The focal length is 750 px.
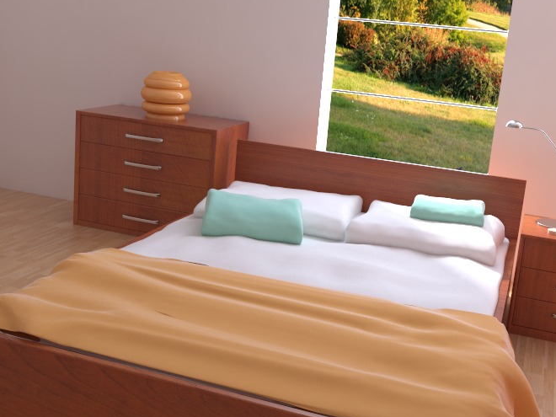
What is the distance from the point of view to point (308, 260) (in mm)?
2757

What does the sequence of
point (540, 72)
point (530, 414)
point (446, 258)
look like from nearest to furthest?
point (530, 414) < point (446, 258) < point (540, 72)

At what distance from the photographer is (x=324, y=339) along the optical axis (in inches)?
81.5

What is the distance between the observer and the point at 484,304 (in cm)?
250

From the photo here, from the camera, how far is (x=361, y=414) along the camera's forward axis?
1.74 meters

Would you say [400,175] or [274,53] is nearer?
[400,175]

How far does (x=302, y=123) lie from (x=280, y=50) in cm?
40

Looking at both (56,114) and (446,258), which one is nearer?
(446,258)

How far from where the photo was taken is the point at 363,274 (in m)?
2.69

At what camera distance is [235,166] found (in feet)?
12.6

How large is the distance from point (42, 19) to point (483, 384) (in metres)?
3.48

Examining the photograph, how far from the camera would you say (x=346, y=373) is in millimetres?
1875

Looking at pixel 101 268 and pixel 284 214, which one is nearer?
pixel 101 268

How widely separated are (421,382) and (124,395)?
0.75m

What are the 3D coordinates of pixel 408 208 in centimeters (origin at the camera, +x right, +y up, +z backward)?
(59, 0, -337)

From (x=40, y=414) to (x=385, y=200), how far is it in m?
2.04

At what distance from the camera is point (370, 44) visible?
5727 millimetres

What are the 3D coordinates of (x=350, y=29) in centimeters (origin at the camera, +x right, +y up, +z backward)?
(56, 139, -572)

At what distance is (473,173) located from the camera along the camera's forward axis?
11.3ft

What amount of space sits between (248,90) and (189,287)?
1.86 m

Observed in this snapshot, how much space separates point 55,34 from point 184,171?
1302mm

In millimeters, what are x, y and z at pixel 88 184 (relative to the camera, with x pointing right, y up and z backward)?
(-1008, 131, -3994)

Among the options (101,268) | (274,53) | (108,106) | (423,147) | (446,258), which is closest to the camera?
(101,268)
